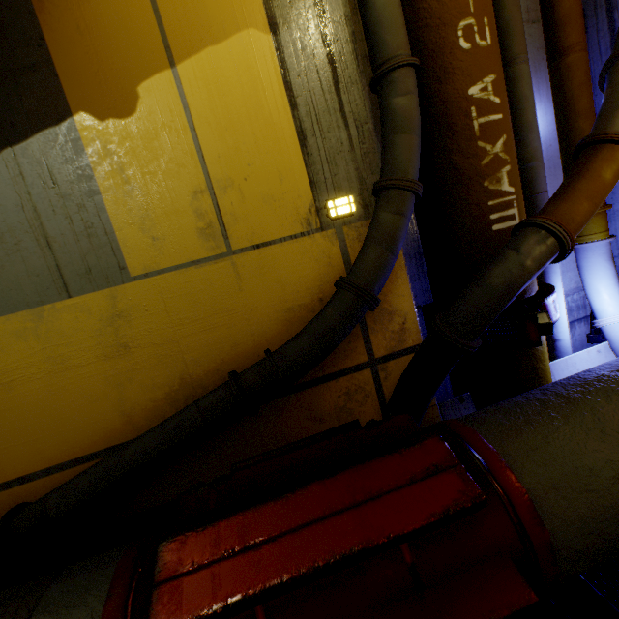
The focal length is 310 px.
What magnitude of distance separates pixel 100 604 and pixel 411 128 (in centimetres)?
278

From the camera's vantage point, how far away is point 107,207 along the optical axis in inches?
76.5

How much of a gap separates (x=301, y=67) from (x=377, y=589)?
280cm

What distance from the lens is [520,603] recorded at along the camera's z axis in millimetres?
1047

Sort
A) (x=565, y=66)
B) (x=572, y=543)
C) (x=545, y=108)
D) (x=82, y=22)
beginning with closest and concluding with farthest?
(x=572, y=543) < (x=82, y=22) < (x=565, y=66) < (x=545, y=108)

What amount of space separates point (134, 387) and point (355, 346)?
5.12 ft

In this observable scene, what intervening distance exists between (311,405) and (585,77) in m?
3.38

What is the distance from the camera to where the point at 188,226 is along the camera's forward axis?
204 centimetres

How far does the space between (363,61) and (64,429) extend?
3547 mm

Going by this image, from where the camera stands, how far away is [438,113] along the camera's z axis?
6.86 ft

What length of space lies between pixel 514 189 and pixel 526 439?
1.67 metres

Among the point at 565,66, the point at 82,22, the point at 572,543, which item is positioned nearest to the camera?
the point at 572,543

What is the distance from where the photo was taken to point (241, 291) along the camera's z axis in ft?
7.02

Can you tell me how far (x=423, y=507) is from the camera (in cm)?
119

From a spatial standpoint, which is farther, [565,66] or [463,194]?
[565,66]

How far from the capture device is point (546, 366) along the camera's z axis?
2398mm

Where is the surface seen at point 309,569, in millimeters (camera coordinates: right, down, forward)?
(2, 917, 1093)

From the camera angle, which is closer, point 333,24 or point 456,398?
point 333,24

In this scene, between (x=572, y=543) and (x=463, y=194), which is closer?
(x=572, y=543)

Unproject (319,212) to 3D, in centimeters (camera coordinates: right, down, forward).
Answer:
(7, -68, 218)

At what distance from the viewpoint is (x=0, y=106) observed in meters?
1.79

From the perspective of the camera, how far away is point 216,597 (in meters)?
1.07

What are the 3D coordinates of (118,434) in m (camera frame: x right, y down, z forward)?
(-1.29, 0.85, 2.10)
